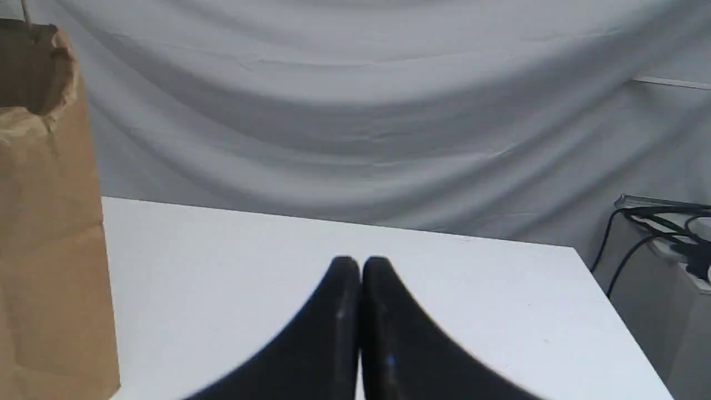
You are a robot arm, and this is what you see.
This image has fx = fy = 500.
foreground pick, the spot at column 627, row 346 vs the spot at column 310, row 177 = the spot at column 627, row 346
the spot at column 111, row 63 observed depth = 1.144 meters
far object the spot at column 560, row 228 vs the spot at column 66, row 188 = the spot at column 560, row 228
